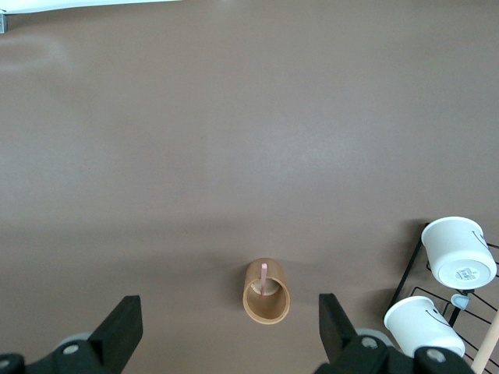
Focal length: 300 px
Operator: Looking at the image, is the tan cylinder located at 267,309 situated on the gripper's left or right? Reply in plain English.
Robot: Right, that's it.
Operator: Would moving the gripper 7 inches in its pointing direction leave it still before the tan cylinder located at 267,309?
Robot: Yes.
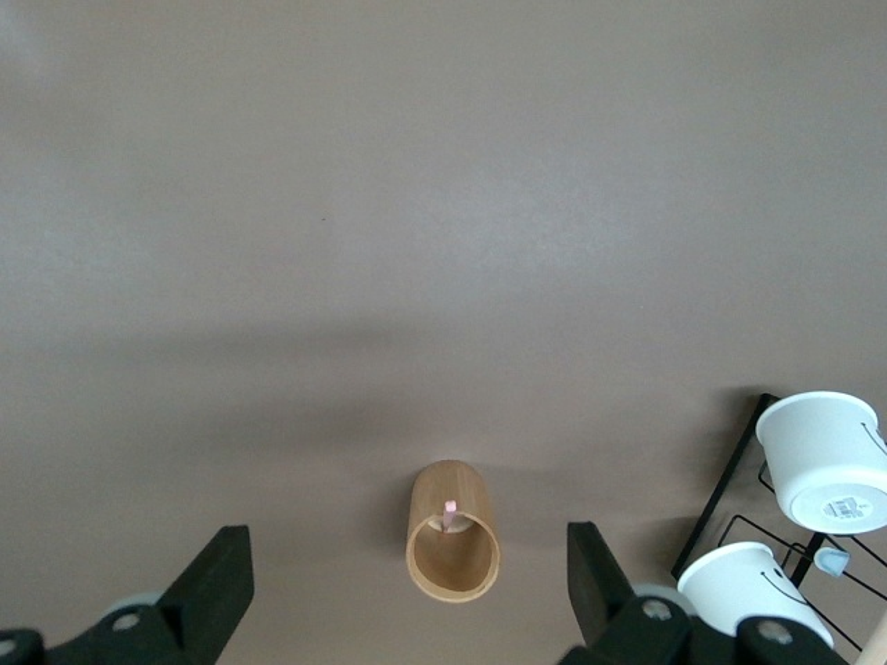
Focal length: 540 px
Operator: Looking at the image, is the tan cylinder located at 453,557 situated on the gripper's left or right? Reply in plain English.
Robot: Right, that's it.
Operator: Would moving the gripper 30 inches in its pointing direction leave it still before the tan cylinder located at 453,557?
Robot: No.
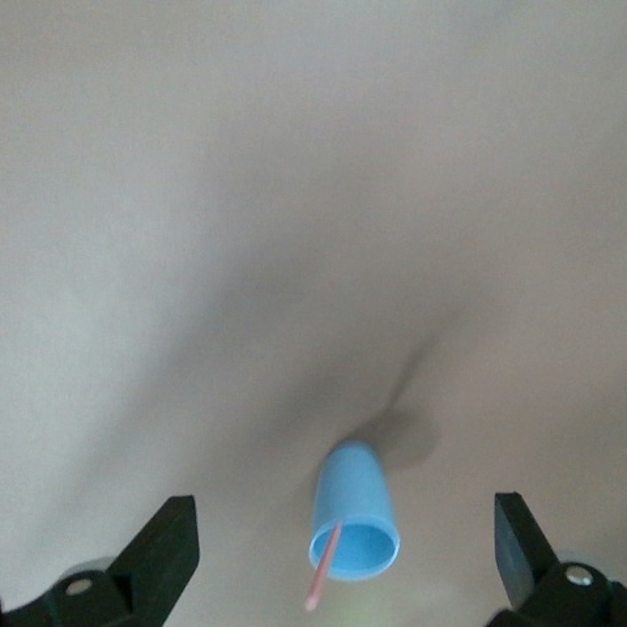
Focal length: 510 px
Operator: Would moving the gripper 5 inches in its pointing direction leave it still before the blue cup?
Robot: Yes.
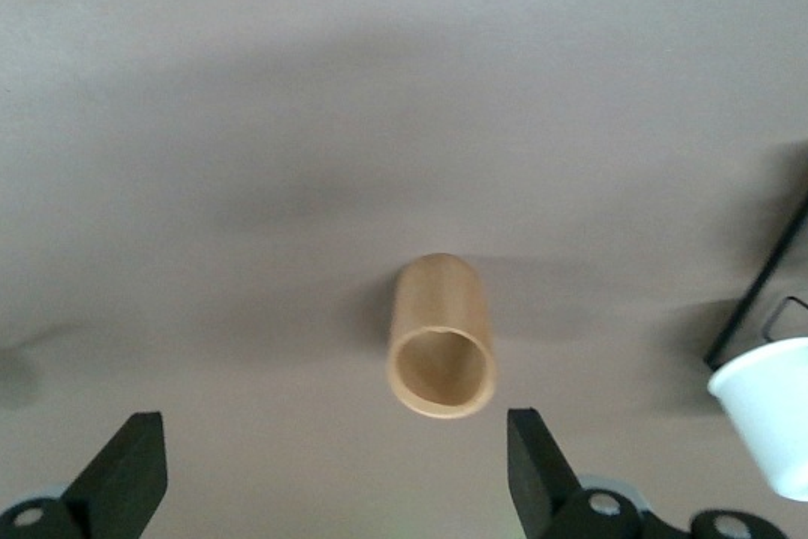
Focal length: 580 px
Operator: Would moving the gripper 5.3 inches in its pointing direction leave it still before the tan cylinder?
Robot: Yes.
